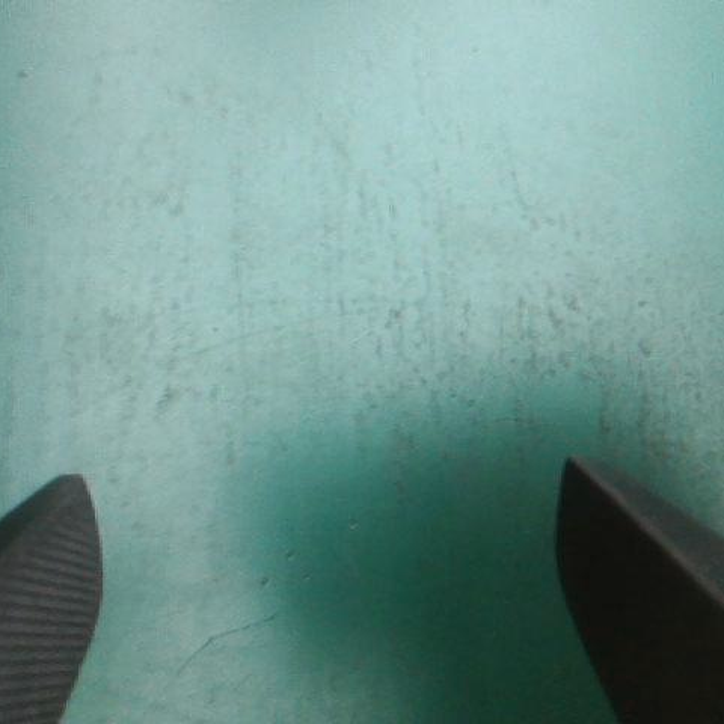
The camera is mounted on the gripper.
how far is the bare teal-green cover at [325, 272] away from the gripper tips
Reply in plain English.
=> Distance is 229 mm.
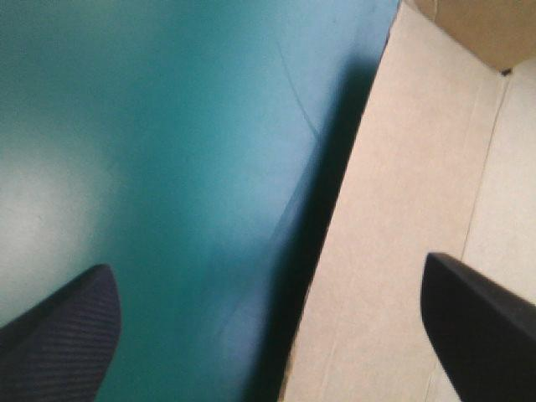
how far is the box at [394, 235] away from the gripper tips
Reply in plain English.
=> Distance is 146 mm.
